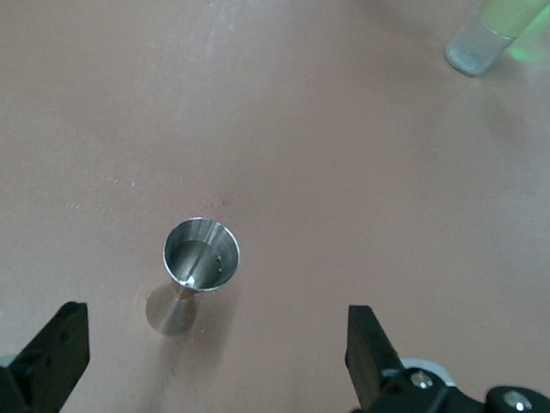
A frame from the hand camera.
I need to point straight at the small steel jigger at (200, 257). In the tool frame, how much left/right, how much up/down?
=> The in-plane displacement from the gripper axis to the small steel jigger at (200, 257) amounts to 0.8 inches to the left and 0.8 inches down.
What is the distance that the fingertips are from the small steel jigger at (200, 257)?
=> The small steel jigger at (200, 257) lies roughly 4.9 inches from the fingertips.
